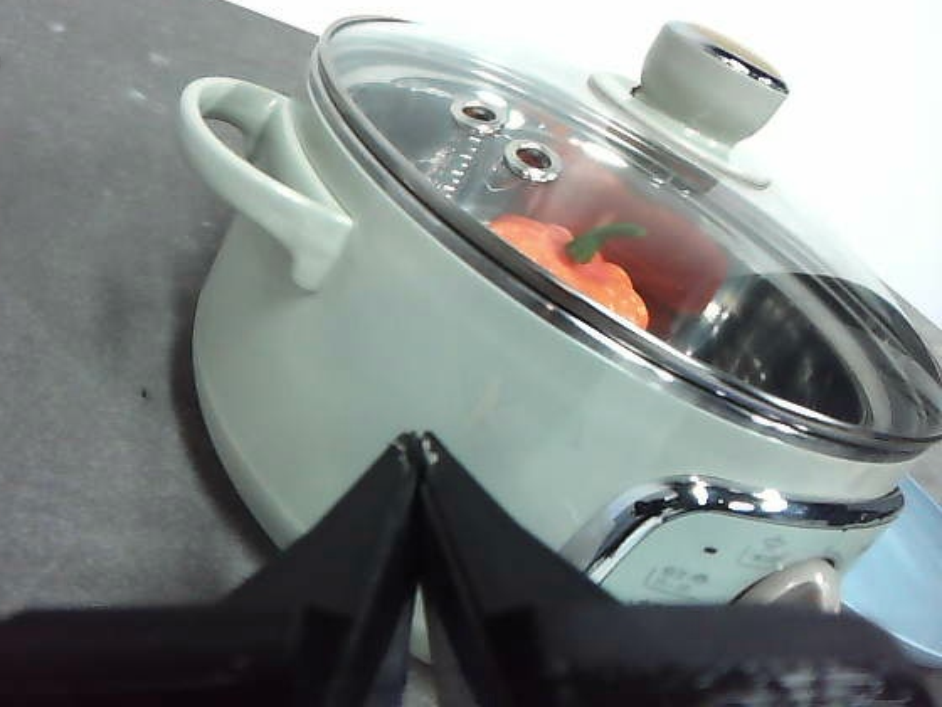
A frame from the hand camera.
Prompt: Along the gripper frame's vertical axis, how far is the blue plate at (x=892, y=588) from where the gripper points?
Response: 21.6 cm down.

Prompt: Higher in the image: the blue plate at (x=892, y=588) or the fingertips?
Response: The fingertips.

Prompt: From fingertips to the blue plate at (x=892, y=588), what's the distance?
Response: Approximately 39.9 cm.

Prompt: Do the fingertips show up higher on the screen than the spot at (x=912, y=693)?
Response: Yes.

